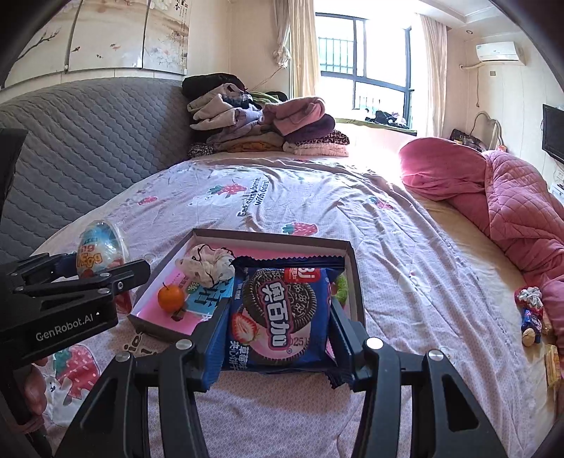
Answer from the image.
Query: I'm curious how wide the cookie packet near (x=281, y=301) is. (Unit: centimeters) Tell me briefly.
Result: About 4.9 centimetres across.
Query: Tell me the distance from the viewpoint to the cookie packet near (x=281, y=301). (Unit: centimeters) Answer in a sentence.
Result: The cookie packet near (x=281, y=301) sits about 10.5 centimetres away.
